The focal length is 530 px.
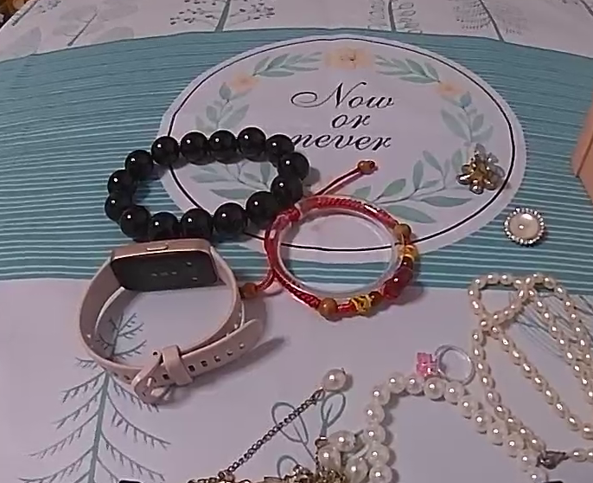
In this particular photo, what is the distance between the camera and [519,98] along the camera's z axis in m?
0.310

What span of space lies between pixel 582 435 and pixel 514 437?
1.18 inches

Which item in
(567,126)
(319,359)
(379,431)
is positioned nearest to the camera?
(379,431)

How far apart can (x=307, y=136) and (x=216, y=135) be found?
4.9cm

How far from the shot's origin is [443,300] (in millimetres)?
213

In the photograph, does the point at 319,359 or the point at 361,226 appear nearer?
the point at 319,359

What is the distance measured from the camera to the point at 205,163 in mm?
279

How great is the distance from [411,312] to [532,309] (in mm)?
53

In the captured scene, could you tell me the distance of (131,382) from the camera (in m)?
0.177

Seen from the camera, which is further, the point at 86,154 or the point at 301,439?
the point at 86,154

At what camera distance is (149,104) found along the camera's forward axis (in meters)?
0.320

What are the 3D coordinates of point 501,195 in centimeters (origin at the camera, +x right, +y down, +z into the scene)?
(10.2, -2.6, 25.3)

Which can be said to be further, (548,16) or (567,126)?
(548,16)

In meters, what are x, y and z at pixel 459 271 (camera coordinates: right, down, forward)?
(0.070, 0.012, 0.223)

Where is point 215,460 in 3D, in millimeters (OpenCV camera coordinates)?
(-30, 76, 175)

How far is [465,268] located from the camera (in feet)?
0.733

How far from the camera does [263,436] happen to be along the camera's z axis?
7.05 inches

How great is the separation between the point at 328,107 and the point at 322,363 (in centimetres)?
16.4

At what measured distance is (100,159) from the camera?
288 millimetres

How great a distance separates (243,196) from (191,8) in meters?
0.246

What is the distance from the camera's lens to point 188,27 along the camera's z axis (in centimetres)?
39.0

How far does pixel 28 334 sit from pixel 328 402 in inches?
5.37

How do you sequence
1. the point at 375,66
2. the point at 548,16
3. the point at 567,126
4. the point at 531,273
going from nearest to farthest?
1. the point at 531,273
2. the point at 567,126
3. the point at 375,66
4. the point at 548,16
